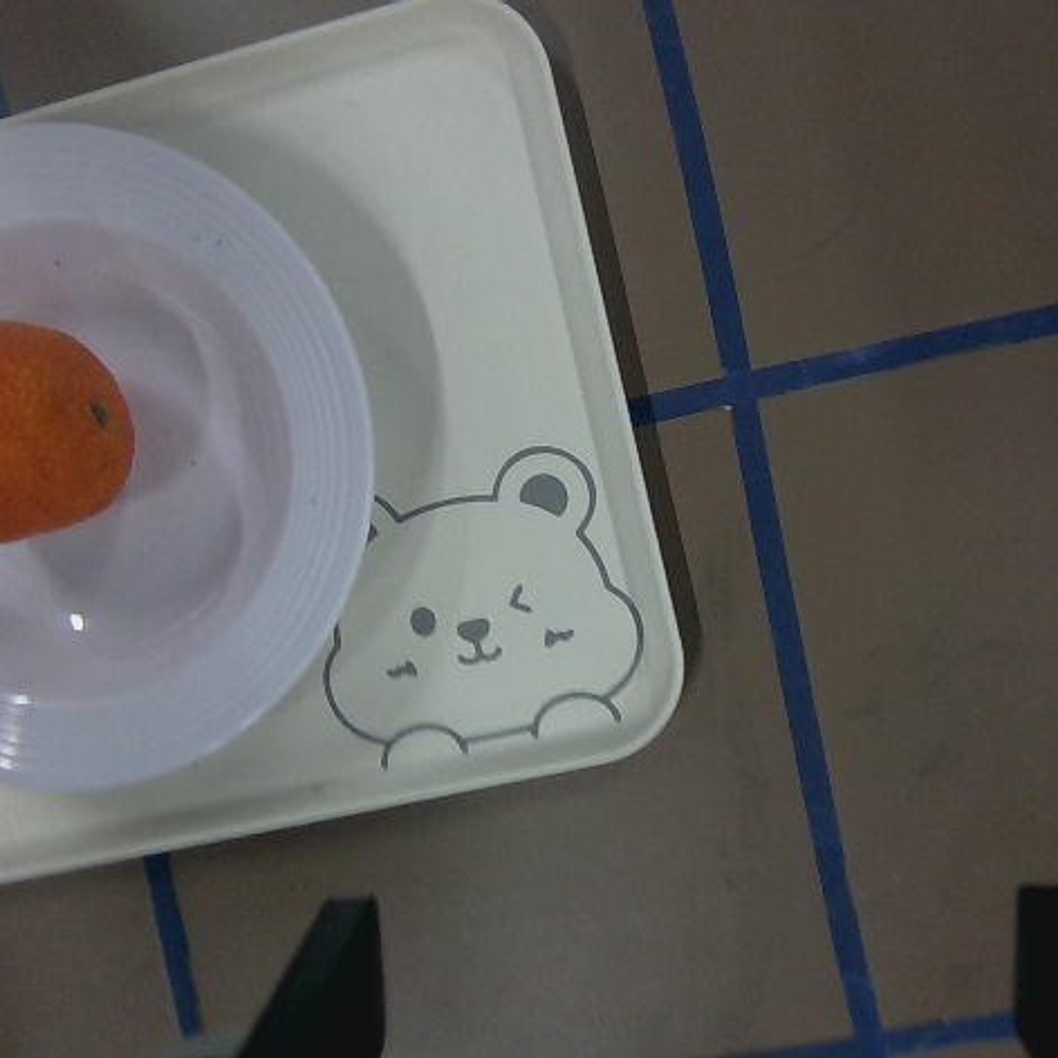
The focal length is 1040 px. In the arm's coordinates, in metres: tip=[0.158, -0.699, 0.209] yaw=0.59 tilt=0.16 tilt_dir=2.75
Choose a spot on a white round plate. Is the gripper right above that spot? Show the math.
White round plate: pixel (88, 655)
Spot straight below the gripper: (706, 715)
Offset right in the picture ≈ -0.225 m
Offset up in the picture ≈ 0.024 m
Picture right, in the arm's axes = (cos(yaw), sin(yaw)) = (cos(0.59), sin(0.59)) = (0.831, 0.556)
Picture up, in the arm's axes = (-sin(yaw), cos(yaw)) = (-0.556, 0.831)
Move = offset right × picture right + offset up × picture up = -0.225 × (0.831, 0.556) + 0.024 × (-0.556, 0.831) = (-0.200, -0.105) m
Goal = tip + move = (0.158, -0.699) + (-0.200, -0.105) = (-0.042, -0.804) m
Length of the move = √((-0.200)² + (-0.105)²) = 0.226 m
Lined up (within 0.02 m)? 0.226 ≥ 0.02, so no
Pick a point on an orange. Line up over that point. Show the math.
Orange: pixel (14, 442)
Spot straight below the gripper: (706, 715)
Offset right in the picture ≈ -0.203 m
Offset up in the picture ≈ 0.094 m
Picture right, in the arm's axes = (cos(yaw), sin(yaw)) = (cos(0.59), sin(0.59)) = (0.831, 0.556)
Picture up, in the arm's axes = (-sin(yaw), cos(yaw)) = (-0.556, 0.831)
Move = offset right × picture right + offset up × picture up = -0.203 × (0.831, 0.556) + 0.094 × (-0.556, 0.831) = (-0.221, -0.035) m
Goal = tip + move = (0.158, -0.699) + (-0.221, -0.035) = (-0.063, -0.734) m
Length of the move = √((-0.221)² + (-0.035)²) = 0.224 m
Already lined up (within 0.02 m)? 0.224 ≥ 0.02, so no
